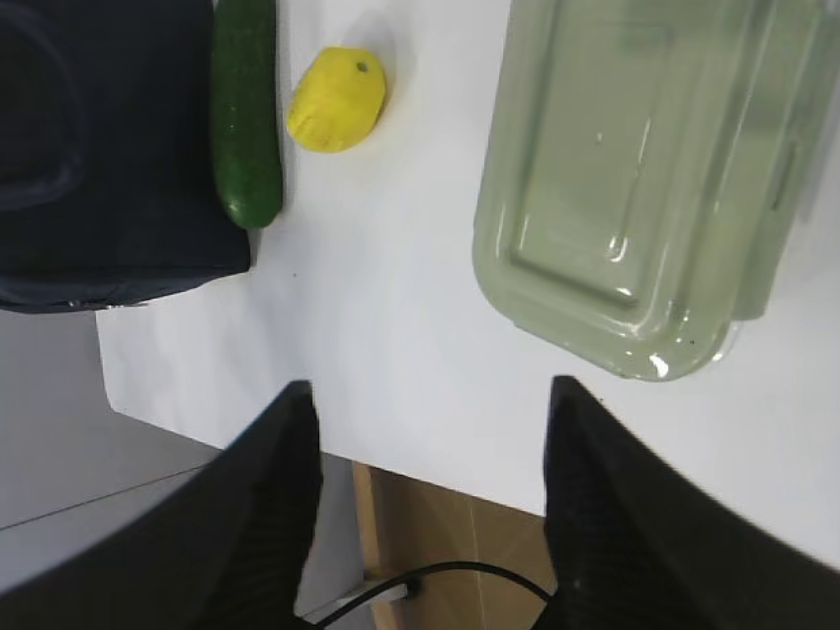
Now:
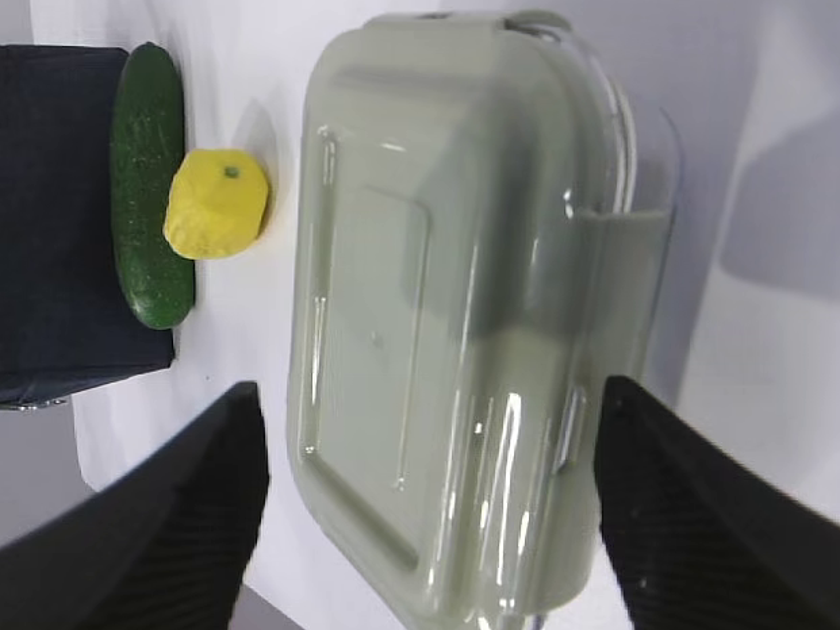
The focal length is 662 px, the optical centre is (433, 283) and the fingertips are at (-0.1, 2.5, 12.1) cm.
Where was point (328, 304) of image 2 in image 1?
[543, 126]
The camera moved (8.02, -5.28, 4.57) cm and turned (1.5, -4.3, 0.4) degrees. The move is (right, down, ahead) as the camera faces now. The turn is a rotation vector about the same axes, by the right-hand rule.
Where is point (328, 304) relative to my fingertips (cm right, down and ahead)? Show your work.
Same point in image 1: (543, 126)
Lens distortion: small
Corrected for the turn = (543, 126) rotated by (-1.5, 4.3, -0.4) degrees = (593, 141)
Disparity in x = 593 - 328 = 265 px
Pixels from centre = 593 - 433 = 160 px
Depth = (focal length * move right - pixels from centre * move ahead) / disparity = (662 * 8.02 - 160 * 4.57) / 265 = (5309.24 - 731.2) / 265 = 4578.04 / 265 = 17.3 cm
Right of the camera = (x - centre x) * depth / focal length = (328 - 433) * 17.3 / 662 = -2.7 cm
Down from the camera = (y - centre y) * depth / focal length = (304 - 283) * 17.3 / 662 = 0.5 cm
From the fingertips = (right, down, depth) - fingertips = (-2.7, 0.5, 17.3) - (-0.1, 2.5, 12.1) = (-2.6, -2.0, 5.2) cm
Between the fingers? no
